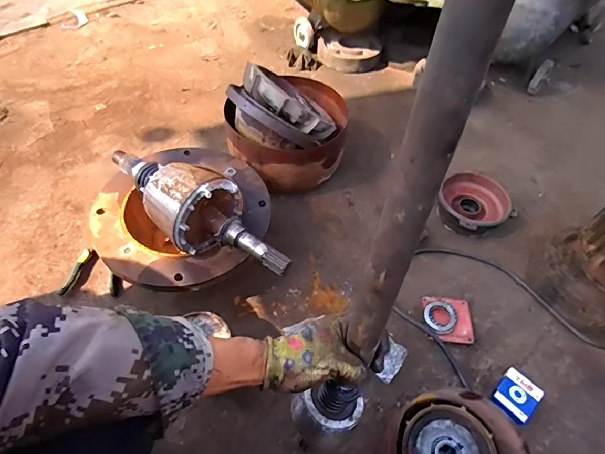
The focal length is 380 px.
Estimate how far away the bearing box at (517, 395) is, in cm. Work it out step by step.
Edges: (499, 382), (534, 411)
Actual size ~ 8.7 cm
Size in pixels = sqrt((534 - 499)**2 + (411 - 382)**2) = 45 px
Depth = focal length * actual size / size in pixels = 380 * 8.7 / 45 = 73.5 cm
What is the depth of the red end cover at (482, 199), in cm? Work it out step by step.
Edges: (438, 211), (516, 211)
Actual size ~ 19.9 cm
Size in pixels = 516 - 438 = 78 px
Depth = focal length * actual size / size in pixels = 380 * 19.9 / 78 = 96.9 cm
